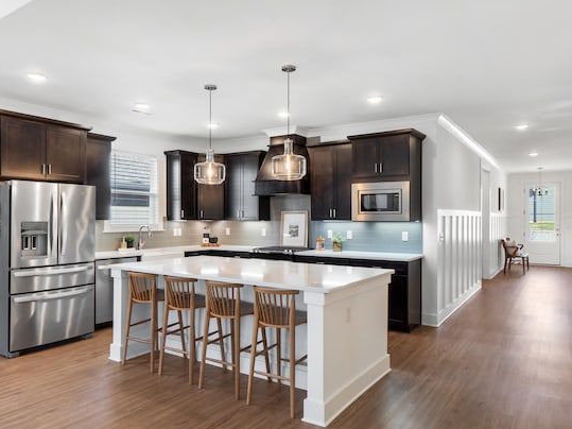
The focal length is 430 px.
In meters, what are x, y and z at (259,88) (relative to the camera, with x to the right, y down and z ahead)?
(-0.26, -1.24, 4.22)

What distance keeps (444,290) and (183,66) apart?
4.27 meters

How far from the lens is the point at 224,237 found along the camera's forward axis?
734cm

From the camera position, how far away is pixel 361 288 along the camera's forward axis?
3349 mm

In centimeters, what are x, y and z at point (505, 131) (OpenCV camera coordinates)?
(322, -122, 630)

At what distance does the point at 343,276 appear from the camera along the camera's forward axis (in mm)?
3410

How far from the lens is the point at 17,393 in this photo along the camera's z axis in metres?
3.31

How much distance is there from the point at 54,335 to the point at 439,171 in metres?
4.85

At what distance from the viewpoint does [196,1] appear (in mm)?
2492

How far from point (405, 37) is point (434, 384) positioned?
2701 millimetres

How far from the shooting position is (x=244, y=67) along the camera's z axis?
142 inches

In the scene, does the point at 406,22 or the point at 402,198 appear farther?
the point at 402,198

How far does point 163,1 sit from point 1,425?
2880 millimetres

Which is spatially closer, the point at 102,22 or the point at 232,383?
the point at 102,22

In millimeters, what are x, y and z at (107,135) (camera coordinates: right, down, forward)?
(-2396, -1063, 5731)

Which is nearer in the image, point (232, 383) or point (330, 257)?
point (232, 383)

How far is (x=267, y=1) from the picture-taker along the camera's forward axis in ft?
8.16

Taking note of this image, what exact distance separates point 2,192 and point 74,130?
42.2 inches

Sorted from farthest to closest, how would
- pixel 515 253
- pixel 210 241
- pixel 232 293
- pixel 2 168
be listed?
pixel 515 253 → pixel 210 241 → pixel 2 168 → pixel 232 293

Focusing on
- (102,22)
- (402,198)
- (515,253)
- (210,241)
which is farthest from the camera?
(515,253)

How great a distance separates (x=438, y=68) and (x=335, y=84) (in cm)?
93

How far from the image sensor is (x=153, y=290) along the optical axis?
386 cm

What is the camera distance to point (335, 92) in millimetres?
4364
